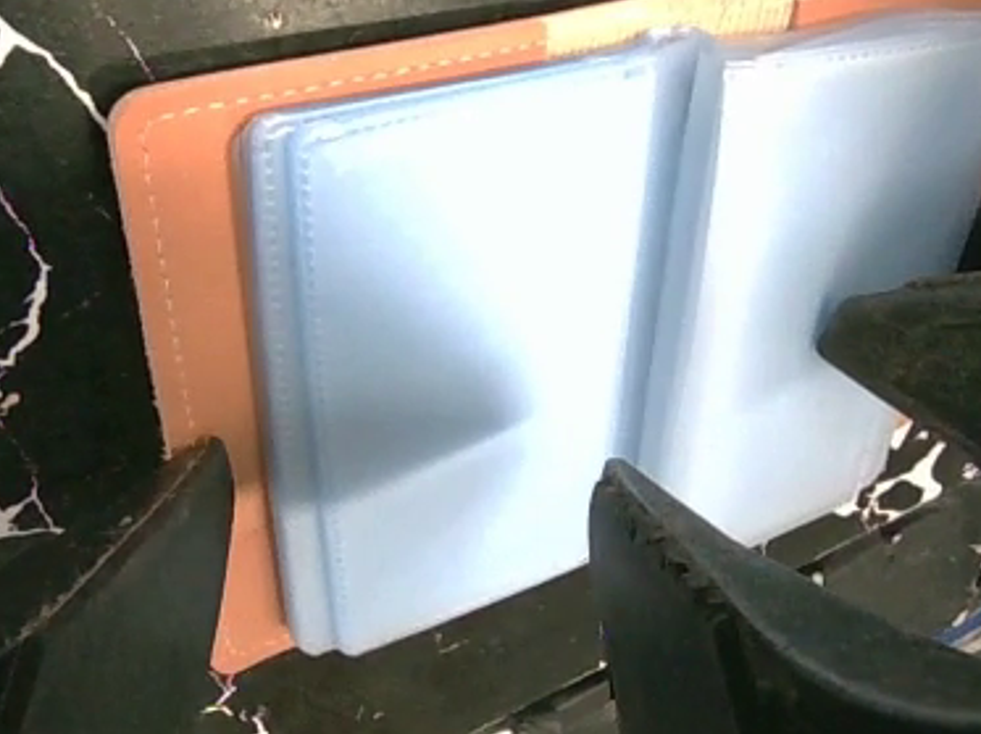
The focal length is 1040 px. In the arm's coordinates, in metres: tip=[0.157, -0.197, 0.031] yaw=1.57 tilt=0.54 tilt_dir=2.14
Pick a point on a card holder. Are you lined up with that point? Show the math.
Card holder: at (532, 274)
Going straight down, the gripper lands at: (390, 451)
Gap right in the picture: about 0.022 m
Gap up in the picture: about 0.025 m
Picture right, in the arm's axes = (cos(yaw), sin(yaw)) = (cos(1.57), sin(1.57)) = (0.001, 1.000)
Picture up, in the arm's axes = (-sin(yaw), cos(yaw)) = (-1.000, 0.001)
Move = gap right * picture right + gap up * picture up = 0.022 * (0.001, 1.000) + 0.025 * (-1.000, 0.001) = (-0.025, 0.022) m
New position = tip + move = (0.157, -0.197) + (-0.025, 0.022) = (0.132, -0.175) m
Distance to move = sqrt((-0.025)^2 + 0.022^2) = 0.033 m
Lined up (within 0.02 m)? 0.033 >= 0.02, so no
